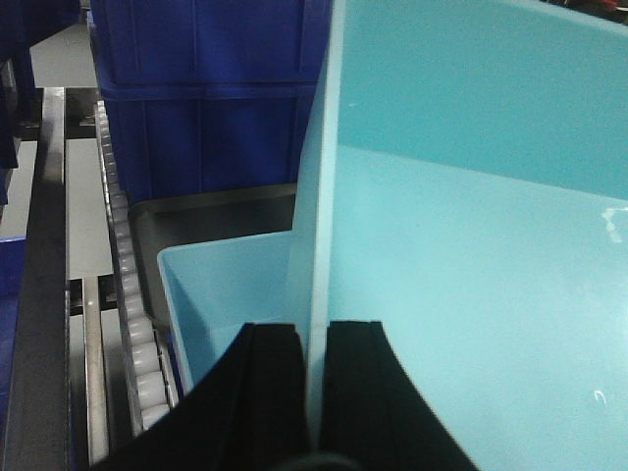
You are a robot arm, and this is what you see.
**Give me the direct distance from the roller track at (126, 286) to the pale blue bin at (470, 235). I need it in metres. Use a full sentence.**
The 3D distance between the roller track at (126, 286) and the pale blue bin at (470, 235) comes to 0.453 m.

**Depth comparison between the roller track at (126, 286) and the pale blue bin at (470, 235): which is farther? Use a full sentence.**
Comparing how far the roller track at (126, 286) and the pale blue bin at (470, 235) are from the camera, the farther is the roller track.

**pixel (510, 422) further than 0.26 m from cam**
No.

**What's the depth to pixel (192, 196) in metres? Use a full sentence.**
Pixel (192, 196) sits 0.683 m from the camera.

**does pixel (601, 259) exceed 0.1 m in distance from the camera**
Yes.

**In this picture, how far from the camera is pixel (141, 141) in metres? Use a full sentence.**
In camera coordinates, pixel (141, 141) has a depth of 0.616 m.

